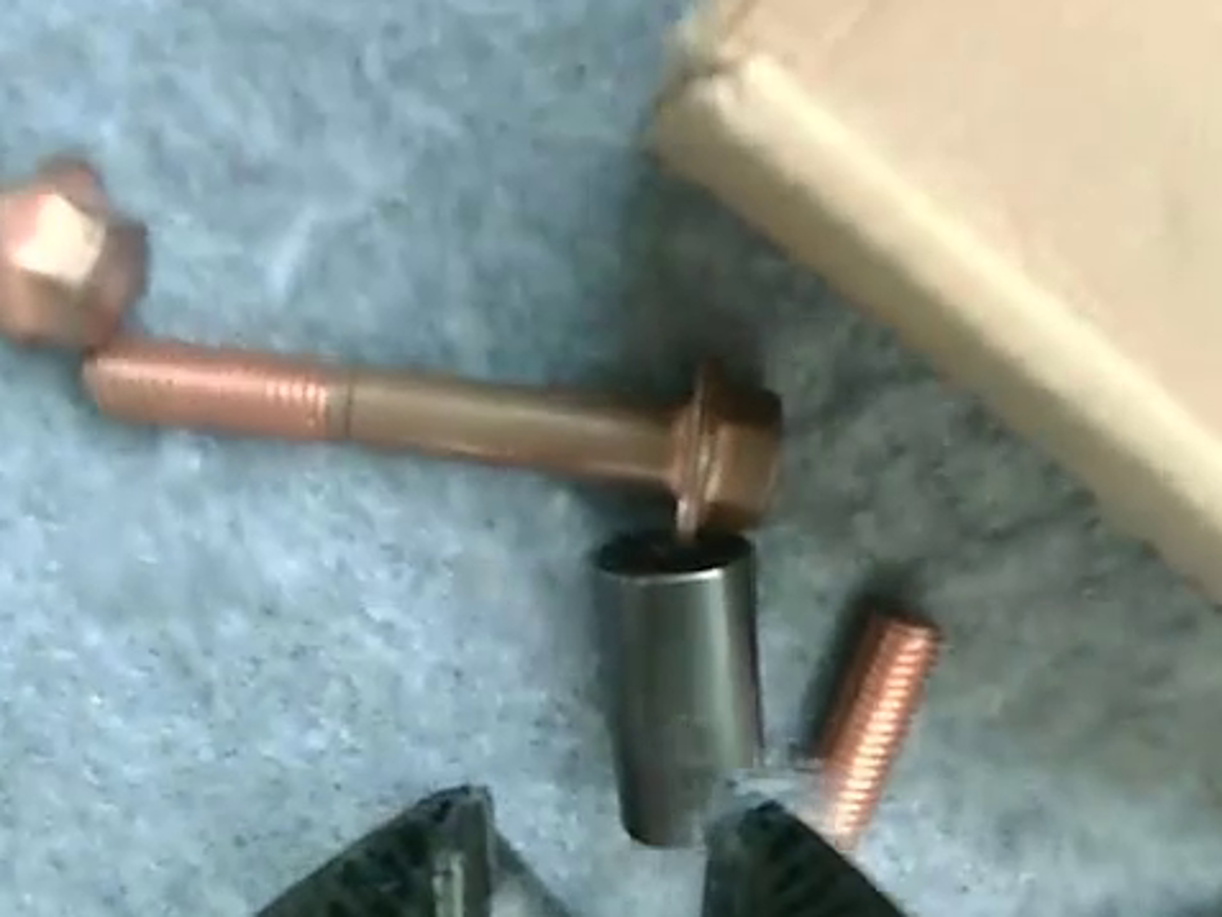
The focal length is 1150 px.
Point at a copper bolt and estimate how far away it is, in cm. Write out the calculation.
Pixel: (705, 452)
Edges: (123, 418), (775, 456)
Size in the image = sqrt((775 - 123)^2 + (456 - 418)^2) = 653 px
Physical size: about 7.2 cm
Depth = focal length * physical size / size in the image = 1150 * 7.2 / 653 = 12.7 cm
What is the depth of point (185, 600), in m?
0.142
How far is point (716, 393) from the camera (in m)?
0.122
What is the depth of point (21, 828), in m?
0.153
